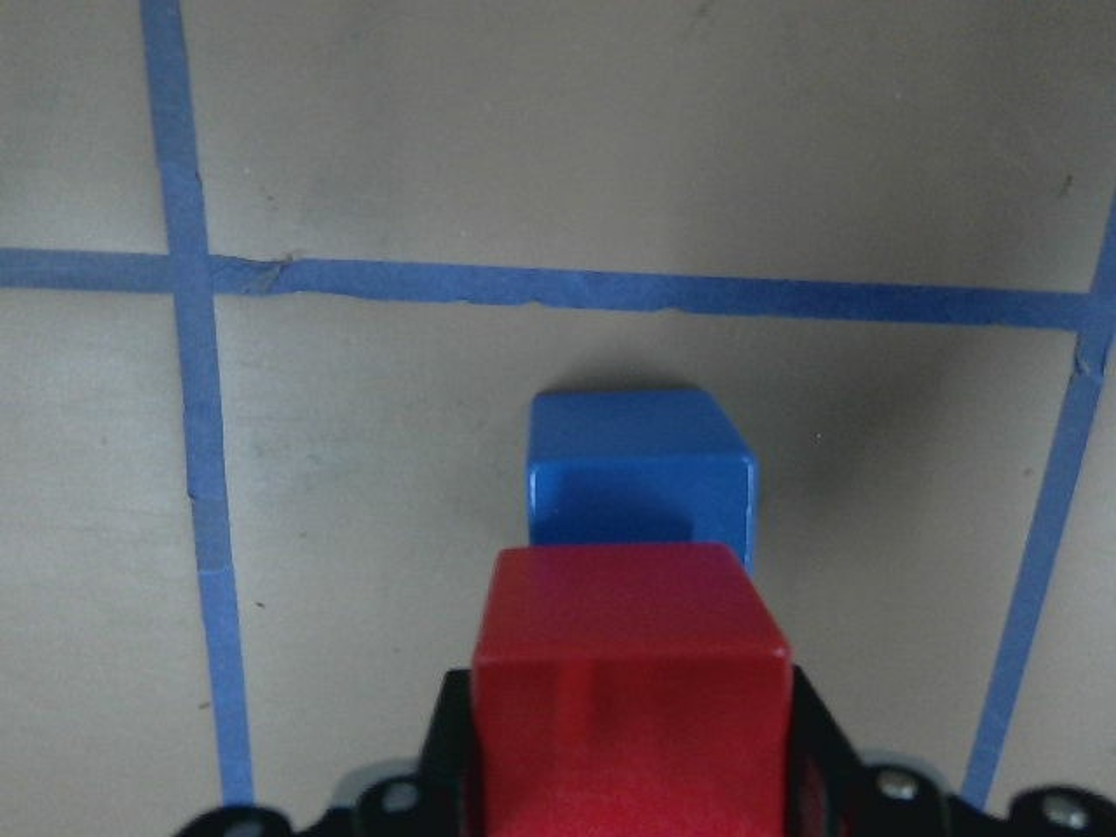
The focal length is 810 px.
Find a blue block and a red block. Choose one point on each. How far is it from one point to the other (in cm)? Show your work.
Blue block: pixel (649, 466), depth: about 17.1 cm
Red block: pixel (633, 663), depth: about 12.9 cm
Offset across the image: about 3.0 cm
Depth offset = 17.1 - 12.9 = 4.2 cm
Total distance = sqrt(offset across the image^2 + depth offset^2) = sqrt(3.0^2 + 4.2^2) = 5.2 cm
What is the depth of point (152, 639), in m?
0.235
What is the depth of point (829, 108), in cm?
19.4
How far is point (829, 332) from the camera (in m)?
0.211
